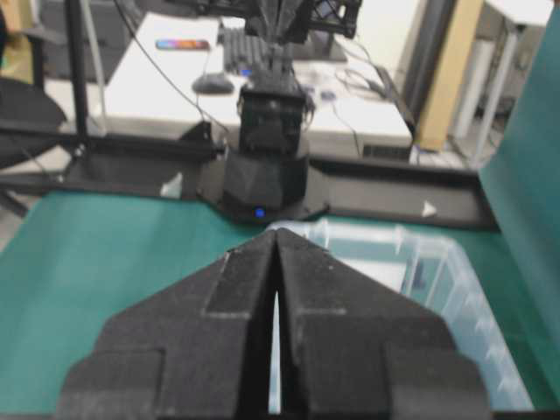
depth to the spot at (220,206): 600 millimetres
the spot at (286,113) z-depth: 544 millimetres
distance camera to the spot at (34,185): 621 millimetres
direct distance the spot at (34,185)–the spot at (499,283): 510 millimetres
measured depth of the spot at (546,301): 536 millimetres
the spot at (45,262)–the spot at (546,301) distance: 477 millimetres
